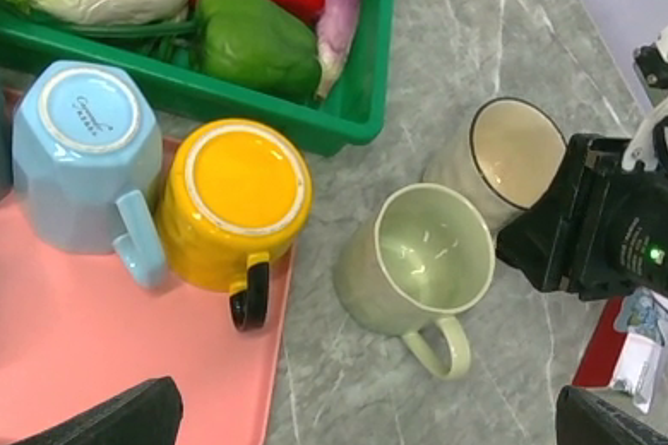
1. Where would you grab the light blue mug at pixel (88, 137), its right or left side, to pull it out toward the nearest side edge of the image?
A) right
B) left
B
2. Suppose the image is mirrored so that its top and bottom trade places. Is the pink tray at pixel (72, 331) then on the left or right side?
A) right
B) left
B
